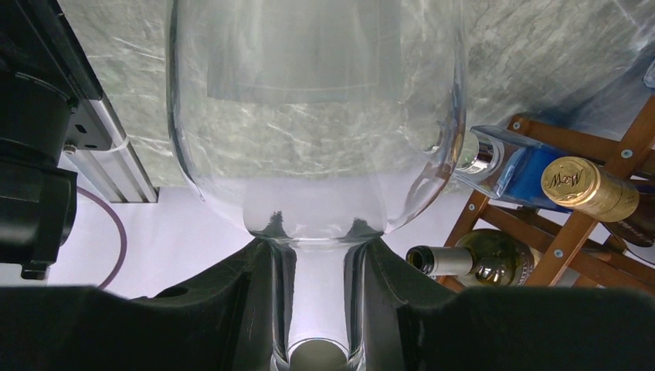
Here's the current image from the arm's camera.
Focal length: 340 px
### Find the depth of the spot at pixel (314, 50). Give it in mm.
88

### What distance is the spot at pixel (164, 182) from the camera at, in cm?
46.7

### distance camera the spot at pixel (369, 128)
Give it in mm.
95

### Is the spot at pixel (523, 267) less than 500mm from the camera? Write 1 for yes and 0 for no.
1

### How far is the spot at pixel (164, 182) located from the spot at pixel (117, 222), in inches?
4.7

